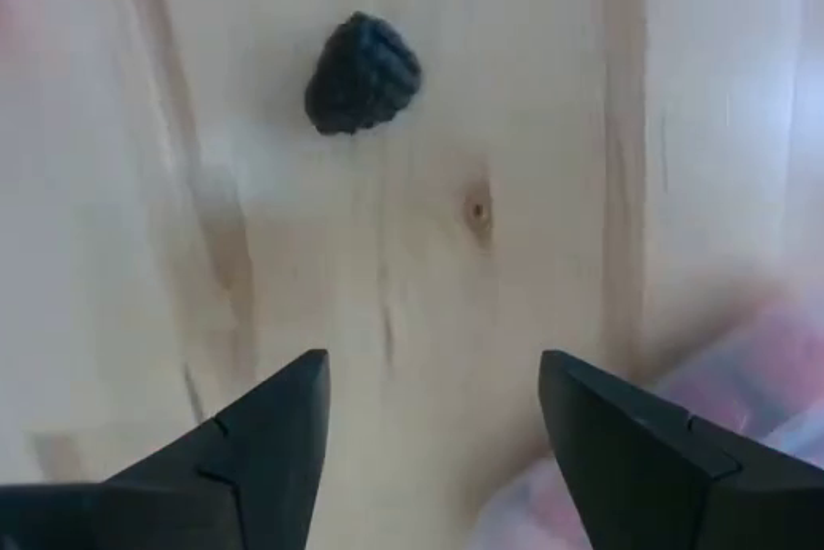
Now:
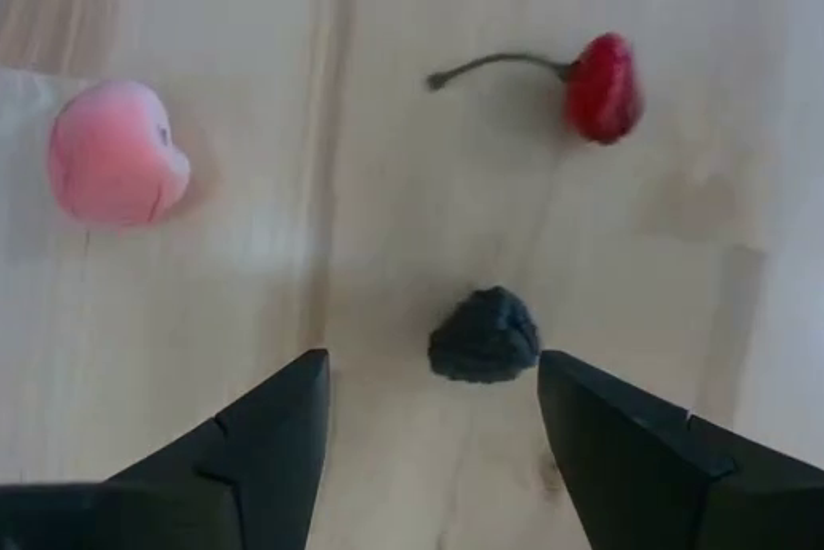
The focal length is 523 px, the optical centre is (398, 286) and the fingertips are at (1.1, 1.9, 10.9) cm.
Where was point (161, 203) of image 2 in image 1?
out of view
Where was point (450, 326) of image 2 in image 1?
[322, 69]
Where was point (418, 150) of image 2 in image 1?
out of view
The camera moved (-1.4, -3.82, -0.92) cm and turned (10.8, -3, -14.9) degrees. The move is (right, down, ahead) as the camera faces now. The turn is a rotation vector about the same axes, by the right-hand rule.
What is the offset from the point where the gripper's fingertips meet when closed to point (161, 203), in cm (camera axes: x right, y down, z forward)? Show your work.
In image 1: out of view, so can't triangulate
Depth by eye ≈ 11.7 cm
Right of the camera = (x - centre x) × depth / focal length = (161 - 398) × 11.7 / 523 = -5.3 cm
Down from the camera = (y - centre y) × depth / focal length = (203 - 286) × 11.7 / 523 = -1.9 cm
From the fingertips = (right, down, depth) - fingertips = (-5.3, -1.9, 11.7) - (1.1, 1.9, 10.9) = (-6.4, -3.8, 0.8) cm
Is that point where the fingertips would close? no
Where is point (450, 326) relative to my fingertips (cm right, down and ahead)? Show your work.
In image 1: (322, 69)
Lens distortion: small
With the camera's turn undone = (322, 69) rotated by (-10.8, 3, 14.9) degrees = (396, 169)
Parallax in y = 169 - 326 = -157 px
Pixels from centre = 169 - 286 = -117 px
Depth = (focal length × move down - pixels from centre × move ahead) / parallax = (523 × (-3.82) - (-117) × (-0.92)) / (-157) = (-1997.86 - 107.64) / (-157) = -2105.5 / (-157) = 13.4 cm
Right of the camera = (x - centre x) × depth / focal length = (450 - 398) × 13.4 / 523 = 1.3 cm
Down from the camera = (y - centre y) × depth / focal length = (326 - 286) × 13.4 / 523 = 1.0 cm
From the fingertips = (right, down, depth) - fingertips = (1.3, 1.0, 13.4) - (1.1, 1.9, 10.9) = (0.2, -0.9, 2.5) cm
Is that point where the fingertips would close? no
